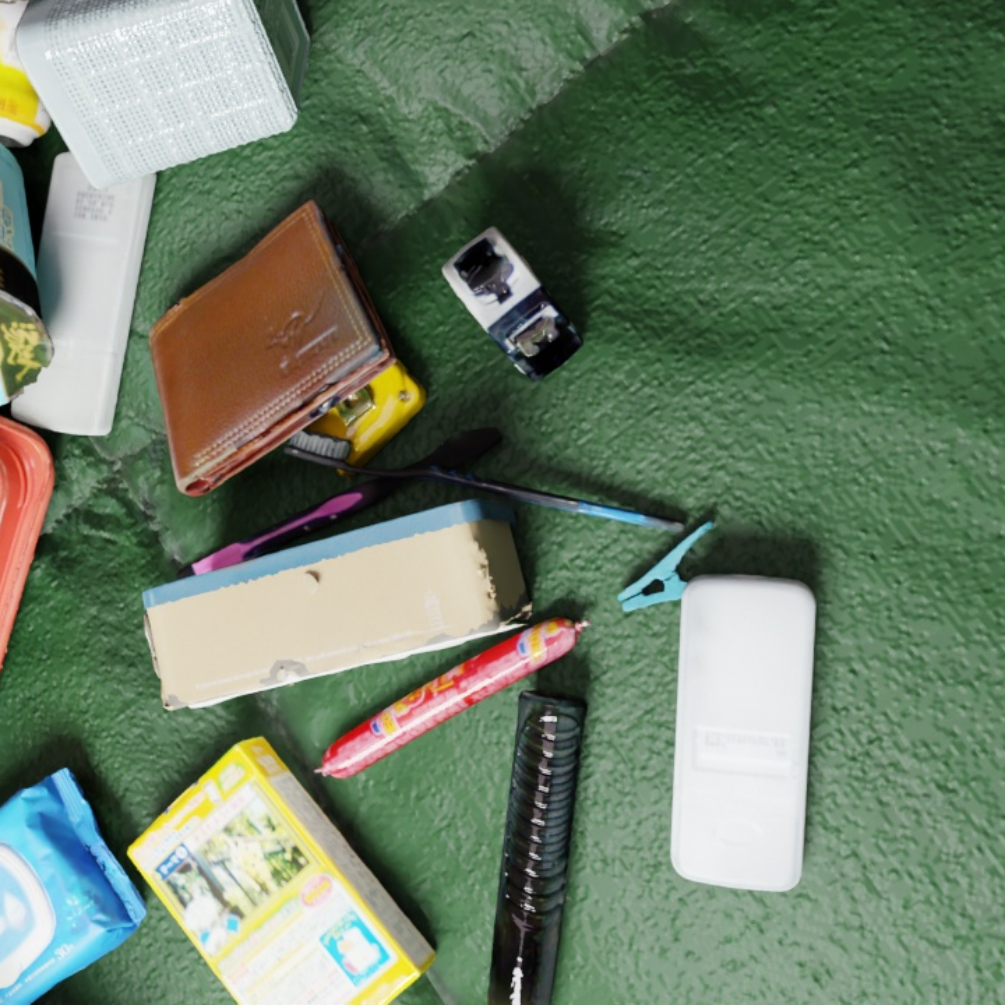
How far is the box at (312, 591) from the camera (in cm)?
59.1
